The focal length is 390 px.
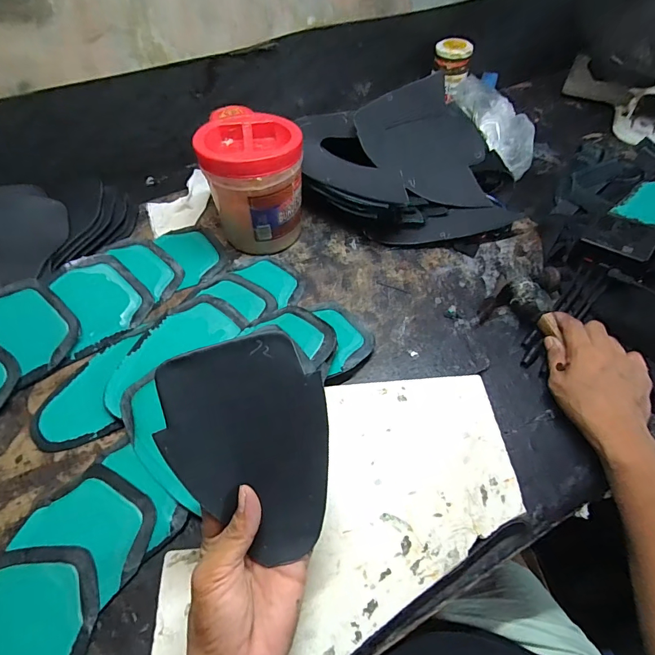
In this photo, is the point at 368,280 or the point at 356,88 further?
the point at 356,88

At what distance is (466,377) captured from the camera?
1.328 ft

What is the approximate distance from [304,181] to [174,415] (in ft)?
1.22

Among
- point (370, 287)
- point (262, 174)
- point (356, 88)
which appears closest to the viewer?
point (262, 174)

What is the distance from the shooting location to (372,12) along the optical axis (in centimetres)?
59.7

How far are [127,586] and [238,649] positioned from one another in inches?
5.53

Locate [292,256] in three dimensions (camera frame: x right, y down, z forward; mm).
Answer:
(-48, -95, 530)

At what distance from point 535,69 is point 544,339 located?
0.68m

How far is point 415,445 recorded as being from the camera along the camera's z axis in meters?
0.36

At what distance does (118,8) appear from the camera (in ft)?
1.52

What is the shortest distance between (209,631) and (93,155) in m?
0.61

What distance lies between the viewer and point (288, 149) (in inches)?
17.09

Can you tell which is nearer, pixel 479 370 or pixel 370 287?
pixel 479 370

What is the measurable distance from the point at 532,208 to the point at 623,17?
21.36 inches

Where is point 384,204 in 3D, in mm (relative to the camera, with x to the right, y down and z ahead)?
(69, -150, 477)

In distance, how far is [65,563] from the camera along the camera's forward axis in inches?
12.59

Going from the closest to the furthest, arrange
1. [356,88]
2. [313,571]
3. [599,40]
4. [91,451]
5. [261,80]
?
[313,571]
[91,451]
[261,80]
[356,88]
[599,40]

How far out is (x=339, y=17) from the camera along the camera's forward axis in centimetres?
58.1

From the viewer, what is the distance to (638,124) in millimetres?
672

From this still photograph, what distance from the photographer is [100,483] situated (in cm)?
35.8

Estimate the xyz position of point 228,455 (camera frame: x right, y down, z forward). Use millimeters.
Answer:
(-65, 84, 259)

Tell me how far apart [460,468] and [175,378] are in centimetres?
25.7

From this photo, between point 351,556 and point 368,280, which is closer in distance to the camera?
point 351,556
